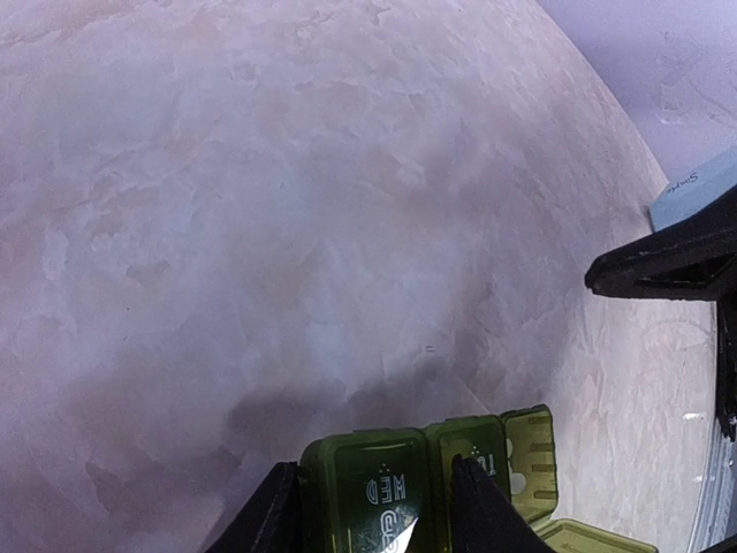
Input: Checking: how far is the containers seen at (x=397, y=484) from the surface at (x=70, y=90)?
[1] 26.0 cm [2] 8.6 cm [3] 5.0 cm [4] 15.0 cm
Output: 4
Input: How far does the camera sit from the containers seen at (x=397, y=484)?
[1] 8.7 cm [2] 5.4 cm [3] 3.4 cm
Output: 1
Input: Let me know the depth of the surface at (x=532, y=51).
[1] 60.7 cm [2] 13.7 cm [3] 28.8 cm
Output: 3
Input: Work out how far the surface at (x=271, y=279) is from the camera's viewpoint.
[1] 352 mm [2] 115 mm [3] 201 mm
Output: 2
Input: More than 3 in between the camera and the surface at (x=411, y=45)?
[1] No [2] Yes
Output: 2
